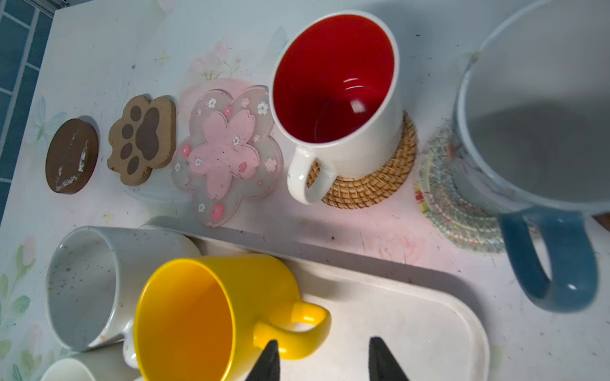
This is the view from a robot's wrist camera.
[request] I want the one farther from the camera, the yellow mug at x=188, y=330 or the spot at x=170, y=80.
[reply] The spot at x=170, y=80 is more distant.
[request] I'd like to know which is nearer the camera: the spot at x=130, y=238 or the spot at x=82, y=117.
[reply] The spot at x=130, y=238.
[request] What is the Euclidean distance between the spot at x=190, y=55 and the yellow mug at x=188, y=330?
[reply] Estimated: 32.8 centimetres.
[request] Please tell me the depth of the spot at x=170, y=266 as seen from the camera.
[reply] The spot at x=170, y=266 sits about 16.4 centimetres away.
[request] For the spot at x=577, y=208 and the spot at x=190, y=55, whose distance to the camera is larger?
[reply] It's the spot at x=190, y=55.
[request] Give the depth of the spot at x=451, y=237 relative to the camera.
[reply] Depth: 18.8 centimetres.
